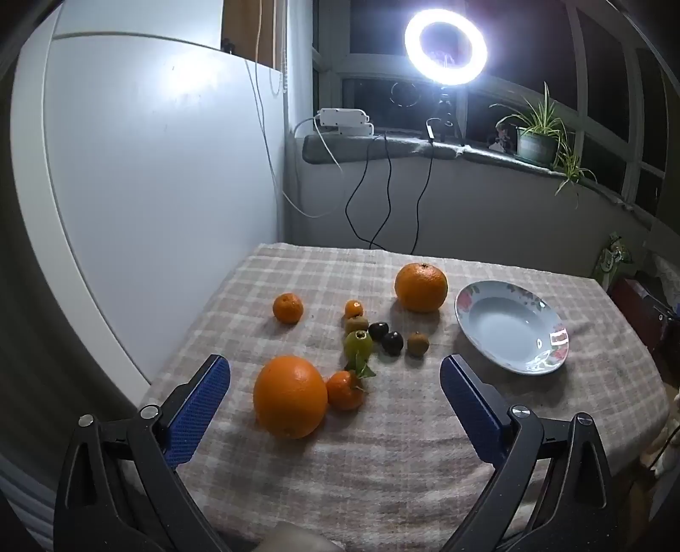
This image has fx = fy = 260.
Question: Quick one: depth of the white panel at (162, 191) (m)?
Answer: 0.258 m

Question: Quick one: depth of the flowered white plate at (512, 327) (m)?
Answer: 0.305 m

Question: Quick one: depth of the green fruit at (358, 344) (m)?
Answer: 0.276 m

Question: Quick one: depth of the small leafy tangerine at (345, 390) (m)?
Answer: 0.221 m

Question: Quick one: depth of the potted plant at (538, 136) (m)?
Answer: 0.528 m

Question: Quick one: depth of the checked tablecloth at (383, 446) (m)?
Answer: 0.196 m

